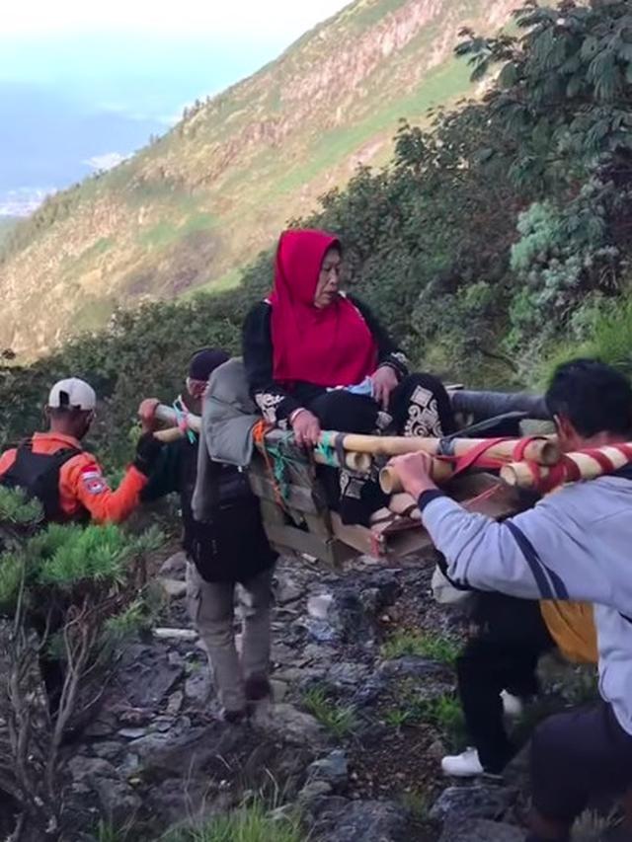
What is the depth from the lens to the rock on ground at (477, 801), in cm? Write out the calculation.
Edges: (435, 801), (515, 800)
Physical span across the line of sight ≈ 27.5 cm
Apparent span = √((515 − 435)² + (801 − 800)²) = 80 px
Focal length ≈ 1160 px
Depth = focal length × physical span / apparent span = 1160 × 27.5 / 80 = 398.8 cm
